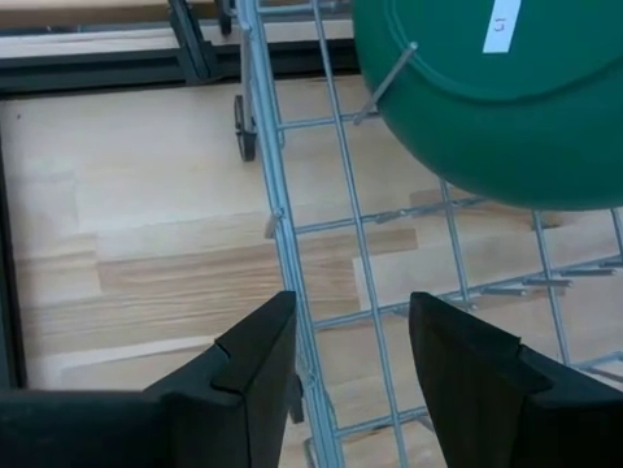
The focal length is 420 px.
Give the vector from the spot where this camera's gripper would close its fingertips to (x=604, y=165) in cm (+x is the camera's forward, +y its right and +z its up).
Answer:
(5.0, 10.2, 4.6)

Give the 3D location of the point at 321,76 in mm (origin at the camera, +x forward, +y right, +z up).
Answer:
(311, 7, 116)

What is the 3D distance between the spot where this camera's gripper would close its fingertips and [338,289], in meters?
0.20

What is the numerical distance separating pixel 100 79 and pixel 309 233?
0.17m

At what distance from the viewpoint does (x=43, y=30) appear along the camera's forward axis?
299 mm

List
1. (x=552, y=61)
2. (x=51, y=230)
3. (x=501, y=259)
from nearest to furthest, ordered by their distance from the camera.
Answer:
(x=552, y=61) → (x=51, y=230) → (x=501, y=259)

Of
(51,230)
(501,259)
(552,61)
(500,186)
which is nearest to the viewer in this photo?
(552,61)

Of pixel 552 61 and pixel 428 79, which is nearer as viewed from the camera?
pixel 552 61

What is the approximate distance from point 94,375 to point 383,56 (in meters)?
0.26

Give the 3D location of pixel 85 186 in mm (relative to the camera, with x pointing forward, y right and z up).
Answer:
(281, -152, 32)

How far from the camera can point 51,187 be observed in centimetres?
27.8

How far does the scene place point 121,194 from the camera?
28.5 centimetres

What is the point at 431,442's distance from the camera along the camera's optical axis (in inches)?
12.02

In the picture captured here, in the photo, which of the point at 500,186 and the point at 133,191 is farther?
the point at 133,191

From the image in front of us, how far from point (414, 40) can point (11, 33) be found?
0.921ft

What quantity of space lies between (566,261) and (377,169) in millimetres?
174

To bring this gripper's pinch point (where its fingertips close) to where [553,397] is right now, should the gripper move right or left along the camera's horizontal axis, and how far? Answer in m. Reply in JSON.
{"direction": "right", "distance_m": 0.022}

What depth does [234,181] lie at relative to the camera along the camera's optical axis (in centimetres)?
29.7

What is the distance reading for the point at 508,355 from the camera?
6.9 cm

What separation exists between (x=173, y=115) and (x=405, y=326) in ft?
0.74

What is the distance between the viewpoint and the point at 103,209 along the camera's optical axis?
0.926 feet

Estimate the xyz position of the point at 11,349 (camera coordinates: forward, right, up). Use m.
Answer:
(0.255, -0.184, -0.070)

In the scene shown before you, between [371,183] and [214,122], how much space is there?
4.79 inches

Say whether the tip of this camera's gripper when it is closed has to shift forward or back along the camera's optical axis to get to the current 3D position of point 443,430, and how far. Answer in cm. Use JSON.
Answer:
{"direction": "back", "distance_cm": 2.5}

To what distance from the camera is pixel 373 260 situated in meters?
0.31

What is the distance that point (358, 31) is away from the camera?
9.50 inches

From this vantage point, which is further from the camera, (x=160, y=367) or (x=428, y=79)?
(x=160, y=367)
